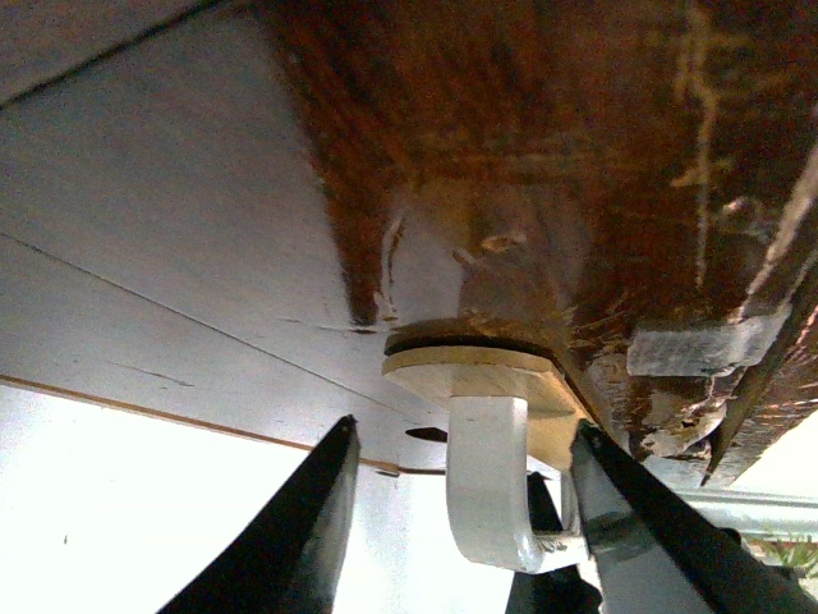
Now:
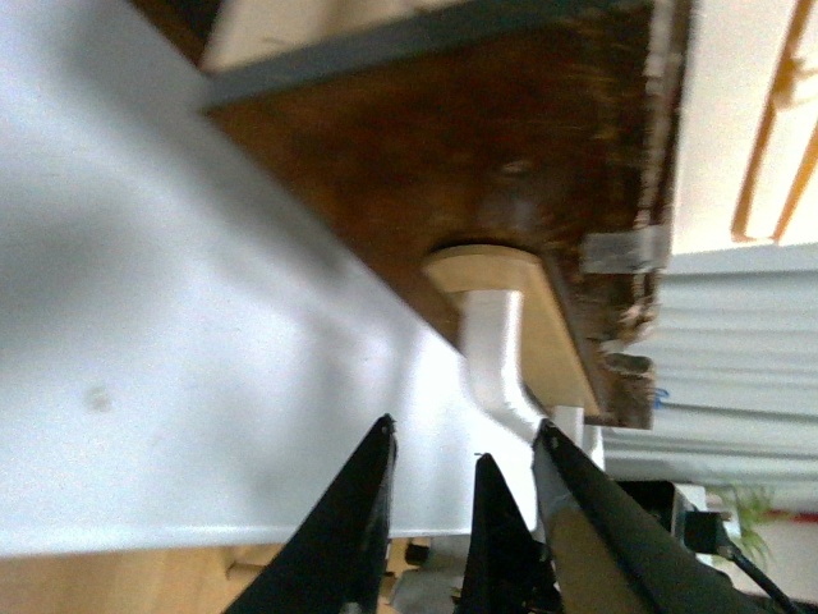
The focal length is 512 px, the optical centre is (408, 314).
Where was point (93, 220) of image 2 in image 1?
out of view
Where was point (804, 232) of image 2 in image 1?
out of view
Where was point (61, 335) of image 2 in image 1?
out of view
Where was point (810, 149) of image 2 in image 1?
out of view
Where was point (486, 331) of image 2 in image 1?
moved
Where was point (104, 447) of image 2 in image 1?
out of view
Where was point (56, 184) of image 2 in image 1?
out of view
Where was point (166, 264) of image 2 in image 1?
out of view
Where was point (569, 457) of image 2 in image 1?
on the gripper
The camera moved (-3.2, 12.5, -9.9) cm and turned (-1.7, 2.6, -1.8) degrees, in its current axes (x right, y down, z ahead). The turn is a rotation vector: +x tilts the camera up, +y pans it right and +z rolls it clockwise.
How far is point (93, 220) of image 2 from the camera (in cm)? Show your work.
Same point in image 1: out of view, so can't triangulate
Depth by eye ≈ 18.6 cm
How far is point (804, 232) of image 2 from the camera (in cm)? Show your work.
Same point in image 1: out of view, so can't triangulate
Depth by eye ≈ 31.7 cm
